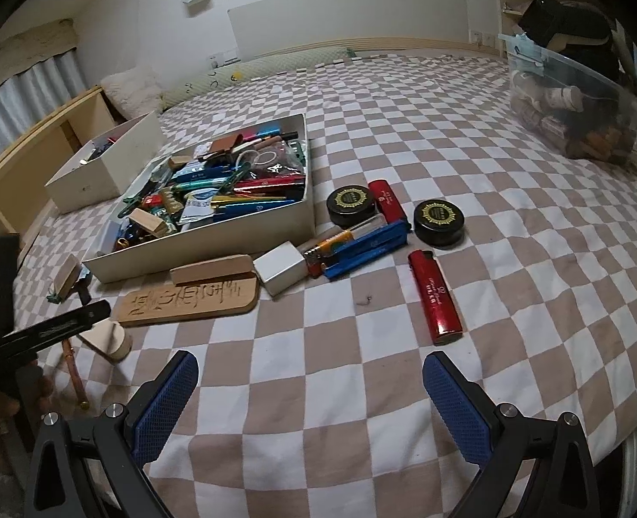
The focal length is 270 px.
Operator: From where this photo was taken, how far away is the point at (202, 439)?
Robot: 13.5 centimeters
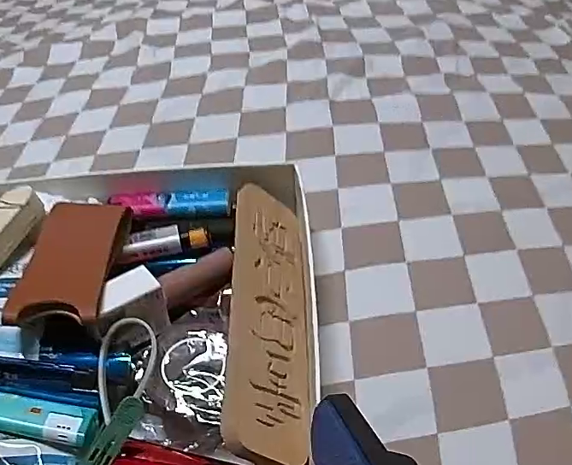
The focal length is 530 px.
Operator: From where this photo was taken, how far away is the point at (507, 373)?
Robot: 25.9 centimeters
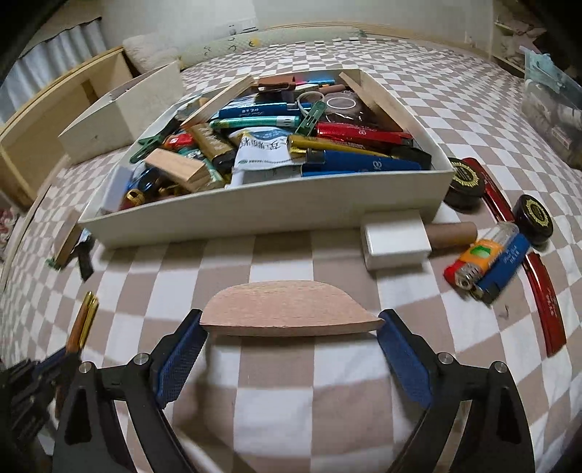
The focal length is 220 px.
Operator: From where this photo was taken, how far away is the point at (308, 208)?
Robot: 12.9 centimeters
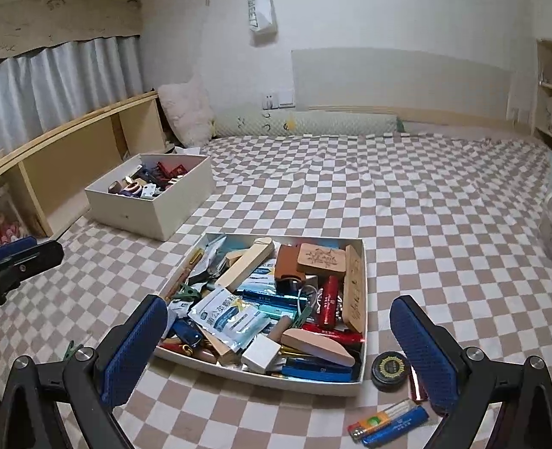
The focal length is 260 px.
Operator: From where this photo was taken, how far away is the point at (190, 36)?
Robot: 108.4 centimeters
